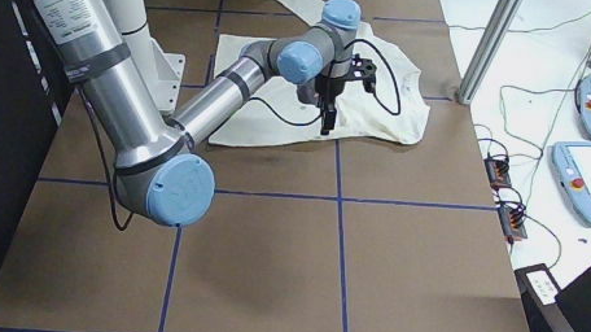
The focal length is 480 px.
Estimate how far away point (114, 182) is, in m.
0.800
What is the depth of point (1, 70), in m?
1.133
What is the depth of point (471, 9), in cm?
189.9
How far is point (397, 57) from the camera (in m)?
1.559
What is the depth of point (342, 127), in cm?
135.1
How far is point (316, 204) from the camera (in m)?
1.229
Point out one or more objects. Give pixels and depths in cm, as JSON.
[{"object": "white side desk", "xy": [522, 94], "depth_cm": 162.1}, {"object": "orange black connector box", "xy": [497, 169], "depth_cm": 138.3}]
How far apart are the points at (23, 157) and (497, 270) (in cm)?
123.4
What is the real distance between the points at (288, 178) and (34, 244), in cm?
65.7
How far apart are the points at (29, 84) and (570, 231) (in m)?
1.519
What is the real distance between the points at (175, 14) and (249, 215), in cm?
89.9
